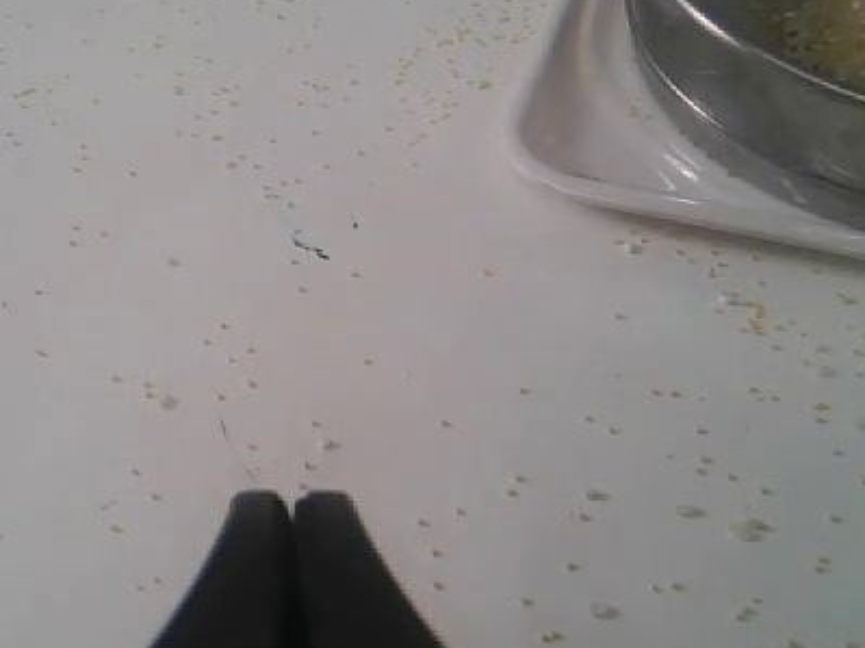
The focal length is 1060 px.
Operator: Along the tool's pointing axis, how far past the tip is the white tray at (592, 137) in cm?
Robot: approximately 23.8 centimetres
Operator: Do we move right or left to line up with the white tray at (592, 137)?
Robot: right
